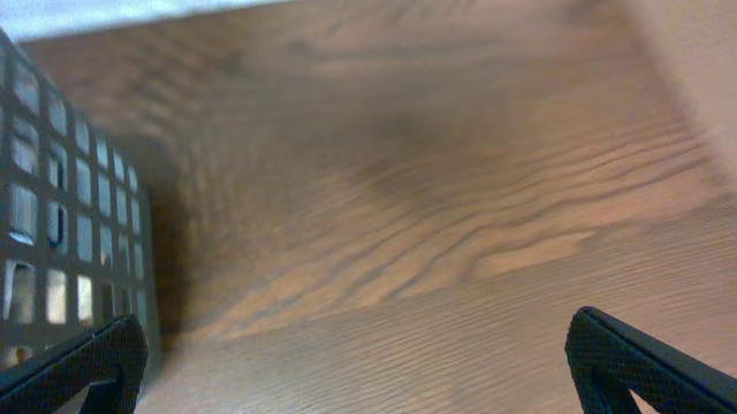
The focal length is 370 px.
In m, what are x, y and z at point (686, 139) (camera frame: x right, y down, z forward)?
(0.332, -0.068, 0.381)

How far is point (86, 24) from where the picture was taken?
411 millimetres

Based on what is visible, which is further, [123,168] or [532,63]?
[532,63]

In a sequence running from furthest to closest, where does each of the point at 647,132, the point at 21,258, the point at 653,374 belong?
1. the point at 647,132
2. the point at 21,258
3. the point at 653,374

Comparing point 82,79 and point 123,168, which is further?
point 82,79

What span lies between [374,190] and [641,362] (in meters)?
0.294

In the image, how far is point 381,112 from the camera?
0.383 metres

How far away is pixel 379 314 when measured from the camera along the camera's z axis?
1.051ft

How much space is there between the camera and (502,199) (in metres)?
0.356

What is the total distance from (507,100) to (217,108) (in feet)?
0.987

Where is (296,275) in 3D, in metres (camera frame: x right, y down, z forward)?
(-0.060, 0.062, 0.330)

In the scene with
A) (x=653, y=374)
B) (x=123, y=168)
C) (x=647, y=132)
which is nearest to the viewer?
(x=653, y=374)

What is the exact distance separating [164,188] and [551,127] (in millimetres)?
388

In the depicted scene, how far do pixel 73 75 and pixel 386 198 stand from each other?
0.356m

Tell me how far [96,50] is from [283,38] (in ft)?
0.667

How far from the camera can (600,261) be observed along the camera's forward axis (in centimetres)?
33.8

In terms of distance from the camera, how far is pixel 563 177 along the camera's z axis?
36.4 cm

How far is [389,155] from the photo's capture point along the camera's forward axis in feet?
1.207

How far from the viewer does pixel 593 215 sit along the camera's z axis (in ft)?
1.157

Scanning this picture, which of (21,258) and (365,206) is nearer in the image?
(21,258)

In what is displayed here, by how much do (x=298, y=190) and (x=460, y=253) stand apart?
161 millimetres

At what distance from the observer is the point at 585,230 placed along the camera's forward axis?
34.7cm

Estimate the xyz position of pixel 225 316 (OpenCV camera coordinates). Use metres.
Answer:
(-0.119, 0.095, 0.317)
